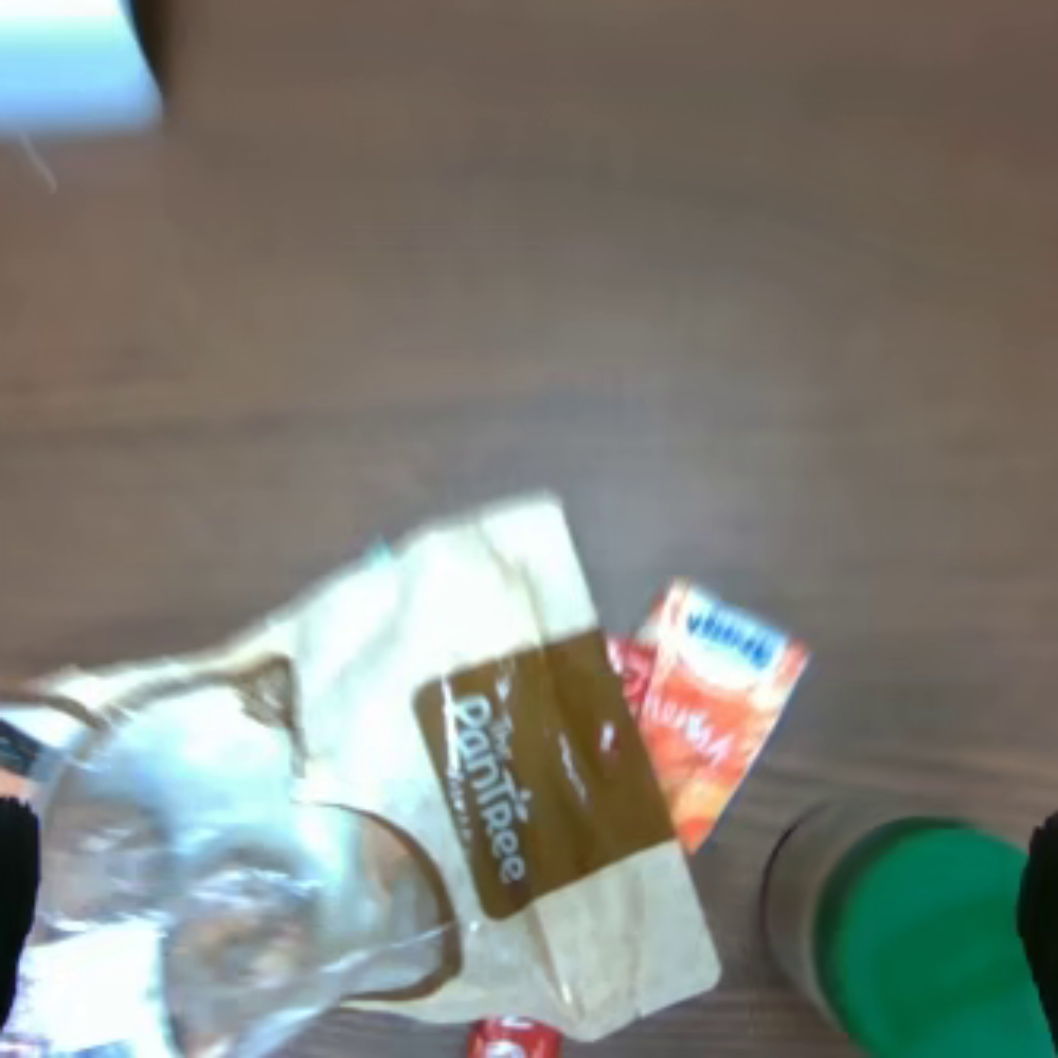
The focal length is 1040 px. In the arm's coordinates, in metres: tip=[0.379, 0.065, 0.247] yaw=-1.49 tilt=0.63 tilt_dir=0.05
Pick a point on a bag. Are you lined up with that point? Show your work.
Bag: at (449, 773)
Going straight down, the gripper lands at: (522, 744)
Offset right in the picture ~ -0.021 m
Offset up in the picture ~ -0.008 m
Picture right, in the arm's axes = (cos(yaw), sin(yaw)) = (cos(-1.49), sin(-1.49)) = (0.081, -0.997)
Picture up, in the arm's axes = (-sin(yaw), cos(yaw)) = (0.997, 0.081)
Move = offset right * picture right + offset up * picture up = -0.021 * (0.081, -0.997) + (-0.008) * (0.997, 0.081) = (-0.010, 0.020) m
New position = tip + move = (0.379, 0.065) + (-0.010, 0.020) = (0.369, 0.085) m
Distance to move = sqrt((-0.010)**2 + 0.020**2) = 0.022 m
Lined up (within 0.02 m)? 0.022 >= 0.02, so no
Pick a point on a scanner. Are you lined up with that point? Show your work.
Scanner: at (4, 7)
Going straight down, the gripper lands at: (522, 744)
Offset right in the picture ~ -0.178 m
Offset up in the picture ~ 0.241 m
Picture right, in the arm's axes = (cos(yaw), sin(yaw)) = (cos(-1.49), sin(-1.49)) = (0.081, -0.997)
Picture up, in the arm's axes = (-sin(yaw), cos(yaw)) = (0.997, 0.081)
Move = offset right * picture right + offset up * picture up = -0.178 * (0.081, -0.997) + 0.241 * (0.997, 0.081) = (0.226, 0.197) m
New position = tip + move = (0.379, 0.065) + (0.226, 0.197) = (0.605, 0.262) m
Distance to move = sqrt(0.226**2 + 0.197**2) = 0.300 m
Lined up (within 0.02 m)? 0.300 >= 0.02, so no
